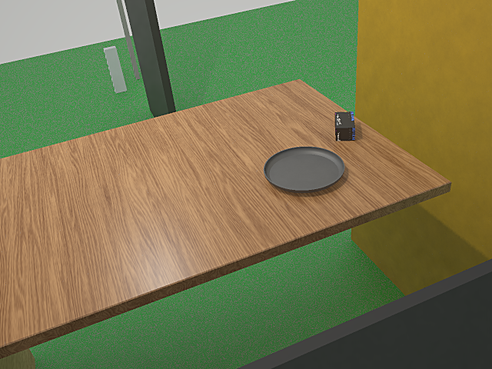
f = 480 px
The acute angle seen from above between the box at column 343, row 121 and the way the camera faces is 11 deg.
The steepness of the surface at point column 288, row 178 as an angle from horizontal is 0 deg.
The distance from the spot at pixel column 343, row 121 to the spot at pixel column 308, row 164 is 18.1 centimeters.
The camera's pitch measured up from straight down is 56 deg.
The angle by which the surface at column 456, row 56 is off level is 90 deg.
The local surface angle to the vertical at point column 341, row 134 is 0 deg.
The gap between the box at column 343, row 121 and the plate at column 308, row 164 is 7.7 centimeters.
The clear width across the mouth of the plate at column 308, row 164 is 19.2 centimeters.
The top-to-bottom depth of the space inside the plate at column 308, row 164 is 1.5 centimeters.
